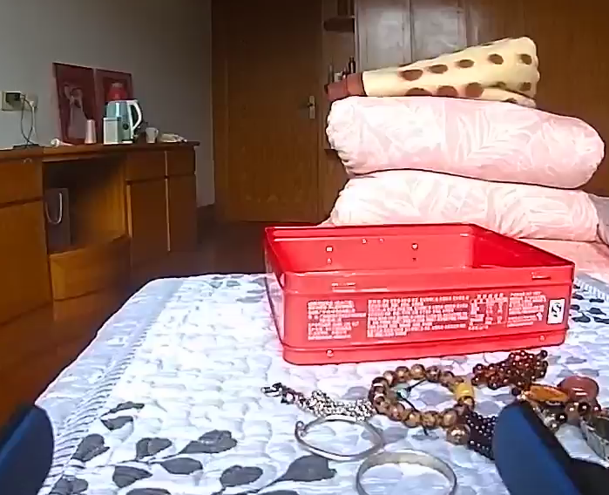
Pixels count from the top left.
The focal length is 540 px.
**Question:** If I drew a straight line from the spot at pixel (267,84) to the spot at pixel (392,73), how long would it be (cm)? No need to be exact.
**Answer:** 319 centimetres

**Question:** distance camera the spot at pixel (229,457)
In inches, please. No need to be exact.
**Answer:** 11 inches

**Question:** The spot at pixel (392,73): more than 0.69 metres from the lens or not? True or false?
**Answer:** true

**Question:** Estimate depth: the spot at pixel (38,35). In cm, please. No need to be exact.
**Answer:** 235 centimetres

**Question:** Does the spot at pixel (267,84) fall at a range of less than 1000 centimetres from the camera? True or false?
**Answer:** true

